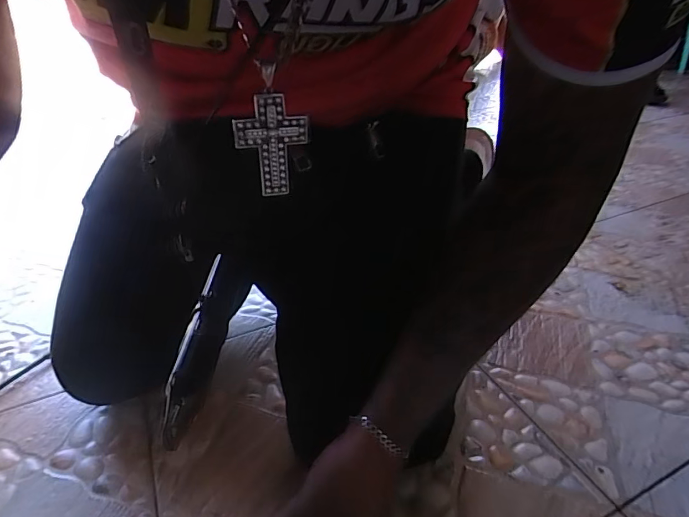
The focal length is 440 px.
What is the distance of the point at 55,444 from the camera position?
0.484 m

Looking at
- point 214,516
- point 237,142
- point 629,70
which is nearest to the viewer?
point 237,142

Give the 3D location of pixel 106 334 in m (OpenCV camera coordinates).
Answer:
(-0.272, 0.087, 0.498)

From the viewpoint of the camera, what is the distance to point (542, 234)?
290mm

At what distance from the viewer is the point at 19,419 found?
51.4 centimetres

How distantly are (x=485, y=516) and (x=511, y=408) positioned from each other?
0.425ft

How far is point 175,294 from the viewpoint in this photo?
52.1 centimetres

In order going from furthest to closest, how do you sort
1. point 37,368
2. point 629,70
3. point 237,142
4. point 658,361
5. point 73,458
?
point 37,368 → point 658,361 → point 73,458 → point 629,70 → point 237,142

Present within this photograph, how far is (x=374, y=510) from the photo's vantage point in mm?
343

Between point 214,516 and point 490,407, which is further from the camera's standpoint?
point 490,407

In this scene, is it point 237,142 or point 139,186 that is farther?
point 139,186

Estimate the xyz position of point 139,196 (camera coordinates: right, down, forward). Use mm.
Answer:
(-232, -70, 493)

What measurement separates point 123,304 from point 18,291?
1.161ft

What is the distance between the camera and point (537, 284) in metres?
0.309

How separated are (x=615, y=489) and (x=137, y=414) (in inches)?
20.12

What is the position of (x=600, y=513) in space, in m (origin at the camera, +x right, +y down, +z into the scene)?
(0.232, 0.232, 0.397)

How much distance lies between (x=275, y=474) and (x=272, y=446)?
0.119ft

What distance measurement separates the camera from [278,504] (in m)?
0.425

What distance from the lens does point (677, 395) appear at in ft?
1.558

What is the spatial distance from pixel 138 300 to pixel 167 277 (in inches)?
1.60

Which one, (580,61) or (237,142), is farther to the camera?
(580,61)

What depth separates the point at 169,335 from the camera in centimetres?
51.6

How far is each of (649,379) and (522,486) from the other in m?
0.207
